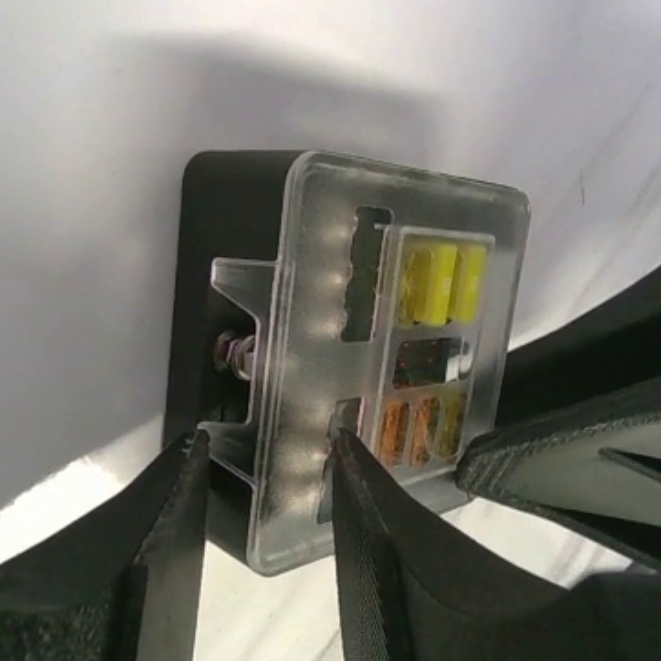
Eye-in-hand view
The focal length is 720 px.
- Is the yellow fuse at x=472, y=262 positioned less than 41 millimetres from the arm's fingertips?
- nope
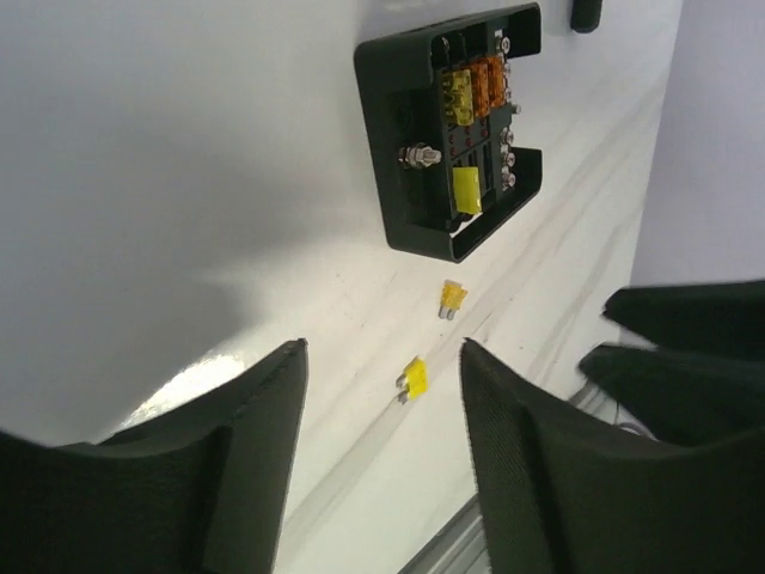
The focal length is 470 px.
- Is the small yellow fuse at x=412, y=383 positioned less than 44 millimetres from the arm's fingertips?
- nope
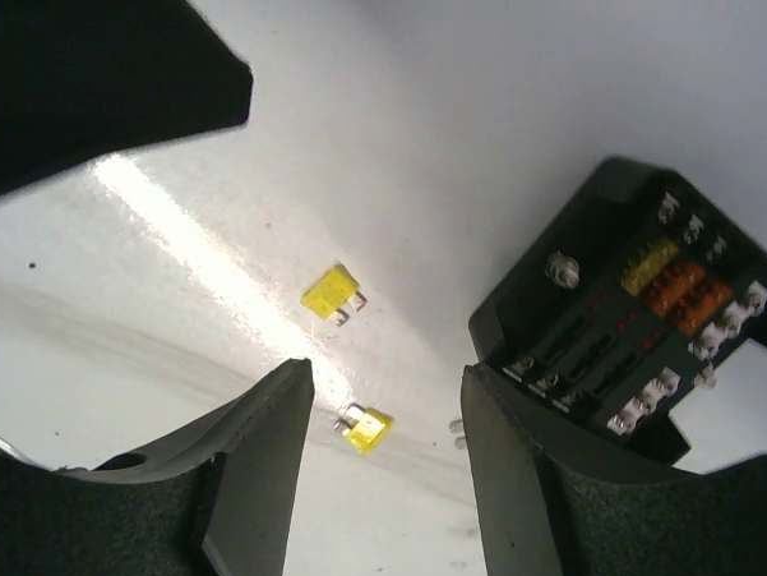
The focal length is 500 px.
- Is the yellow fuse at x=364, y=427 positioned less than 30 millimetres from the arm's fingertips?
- nope
